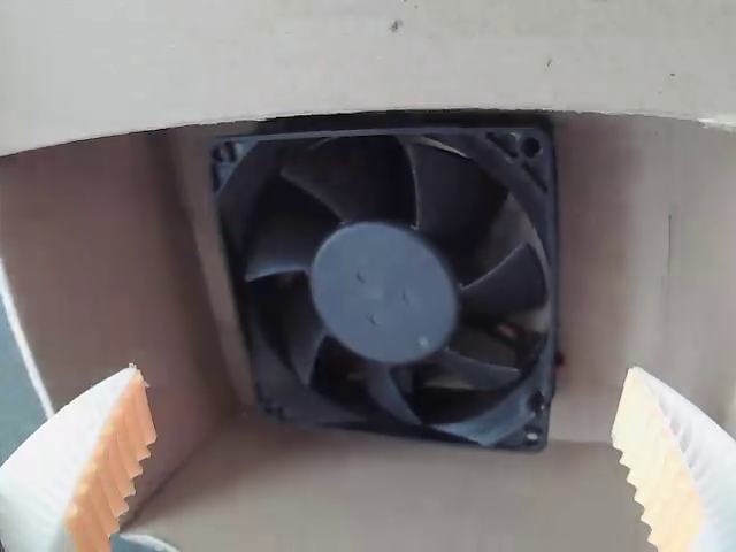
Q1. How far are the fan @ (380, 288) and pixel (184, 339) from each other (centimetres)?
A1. Approximately 7.9 cm.

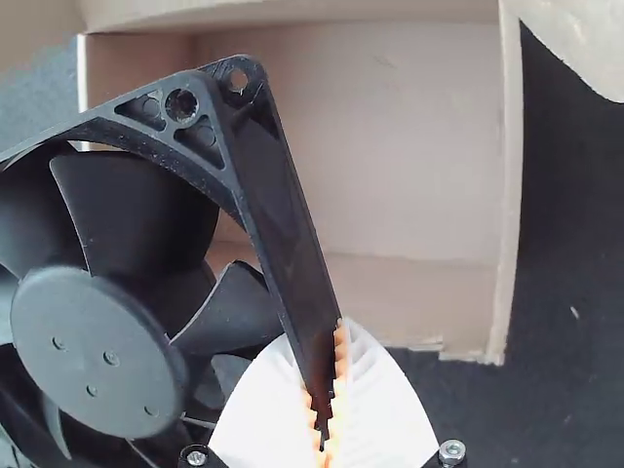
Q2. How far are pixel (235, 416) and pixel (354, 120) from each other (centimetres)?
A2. Approximately 18.5 cm.

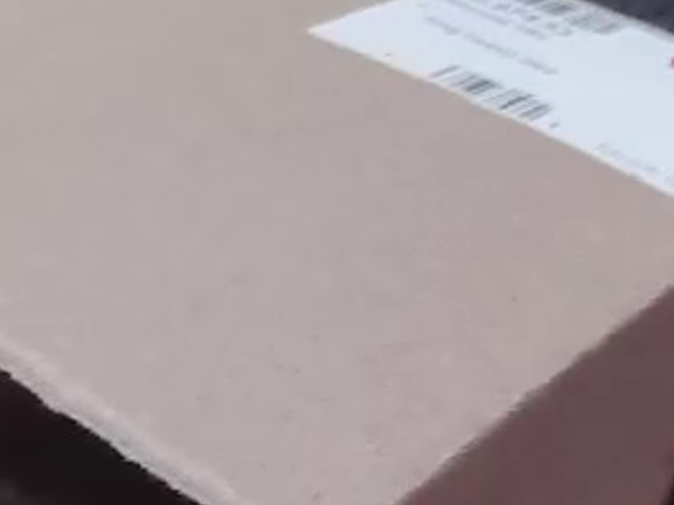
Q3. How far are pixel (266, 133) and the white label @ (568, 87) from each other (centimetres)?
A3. Approximately 4.6 cm.

